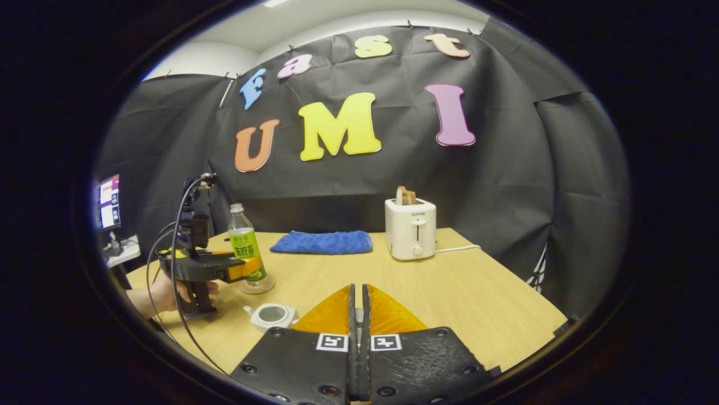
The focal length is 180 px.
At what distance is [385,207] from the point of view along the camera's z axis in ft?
2.122

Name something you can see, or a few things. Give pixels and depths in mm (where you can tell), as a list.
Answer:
- bottle (246,253): 308 mm
- coaster (258,287): 325 mm
- monitor (109,202)
- white toaster (410,233): 448 mm
- white teapot (272,315): 186 mm
- wooden table (477,292): 260 mm

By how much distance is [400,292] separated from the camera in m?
0.319

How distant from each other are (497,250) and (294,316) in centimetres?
76.3

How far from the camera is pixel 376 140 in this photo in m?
0.658

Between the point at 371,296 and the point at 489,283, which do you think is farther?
the point at 489,283

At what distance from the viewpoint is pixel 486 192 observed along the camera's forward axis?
563 millimetres

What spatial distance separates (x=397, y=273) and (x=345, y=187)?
44.2cm

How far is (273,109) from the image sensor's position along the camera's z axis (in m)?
0.758

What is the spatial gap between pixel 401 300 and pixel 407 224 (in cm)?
22.0

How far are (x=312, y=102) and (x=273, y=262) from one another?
803 millimetres

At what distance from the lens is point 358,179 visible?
696 mm

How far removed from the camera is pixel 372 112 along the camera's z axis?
0.641m

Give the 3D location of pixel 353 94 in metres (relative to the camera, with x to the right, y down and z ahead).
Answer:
(-0.037, -0.569, 0.652)

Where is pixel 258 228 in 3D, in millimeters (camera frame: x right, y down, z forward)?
(-543, 125, 824)

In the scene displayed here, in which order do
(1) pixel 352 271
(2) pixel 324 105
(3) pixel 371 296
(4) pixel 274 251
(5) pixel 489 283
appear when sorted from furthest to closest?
1. (2) pixel 324 105
2. (4) pixel 274 251
3. (1) pixel 352 271
4. (5) pixel 489 283
5. (3) pixel 371 296

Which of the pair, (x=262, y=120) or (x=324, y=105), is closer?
(x=324, y=105)

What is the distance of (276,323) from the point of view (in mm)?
156
